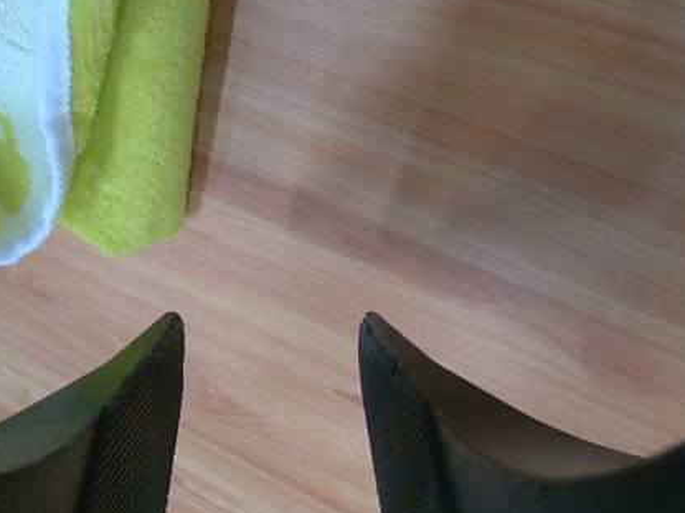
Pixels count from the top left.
Q1. What's the camera's distance to the surface at (347,276)?
A1. about 6.9 inches

Q2. From the camera, how far is the surface at (425,116)?
A2. about 5.3 inches

Q3. Report the depth value at the surface at (428,93).
A3. about 5.2 inches

Q4. Distance between the surface at (425,116) and the surface at (200,7) please
A4. about 2.0 inches

Q5. which one is more distant the surface at (385,263) or the surface at (225,61)
A5. the surface at (385,263)

Q6. What's the z-distance of the surface at (200,7) from the camera?
A6. about 5.0 inches

Q7. Along the viewing direction, how far away is the surface at (411,362)?
A7. about 4.4 inches

